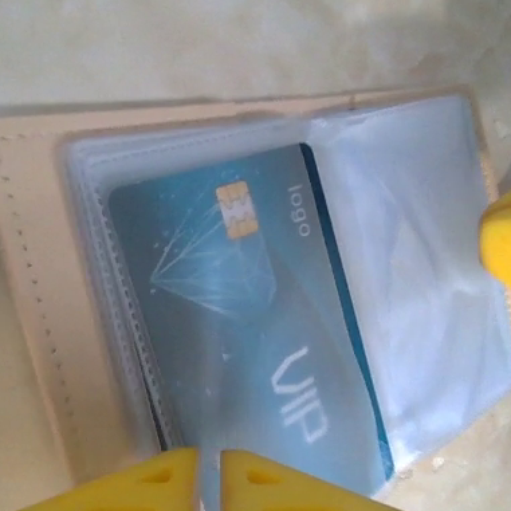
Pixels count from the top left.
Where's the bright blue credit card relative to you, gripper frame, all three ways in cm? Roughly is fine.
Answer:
right: 1 centimetre, up: 1 centimetre, forward: 3 centimetres
